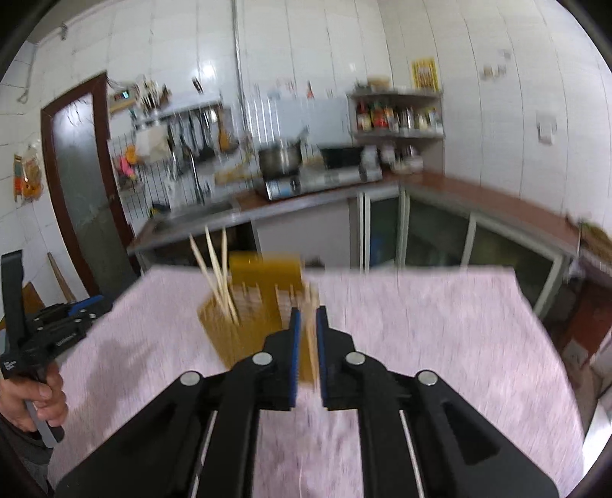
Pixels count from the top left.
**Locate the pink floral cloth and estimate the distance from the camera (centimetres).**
(x=420, y=329), 36.6 centimeters

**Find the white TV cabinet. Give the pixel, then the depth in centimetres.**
This image doesn't seem to have a white TV cabinet in it.

